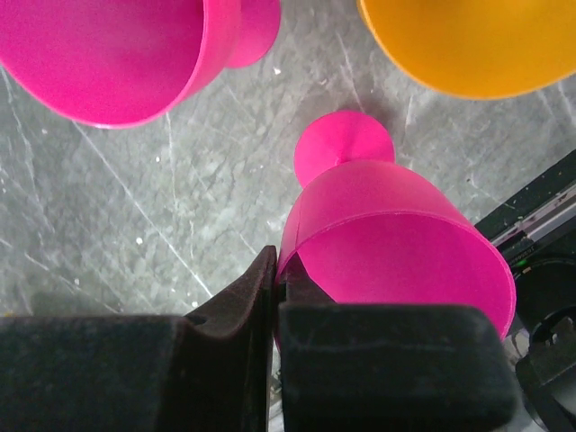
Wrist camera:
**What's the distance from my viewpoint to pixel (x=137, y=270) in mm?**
383

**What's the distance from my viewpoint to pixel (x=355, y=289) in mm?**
178

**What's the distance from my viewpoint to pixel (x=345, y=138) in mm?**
253

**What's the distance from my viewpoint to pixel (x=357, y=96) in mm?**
269

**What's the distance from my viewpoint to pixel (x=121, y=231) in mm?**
361

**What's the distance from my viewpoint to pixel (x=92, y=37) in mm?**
158

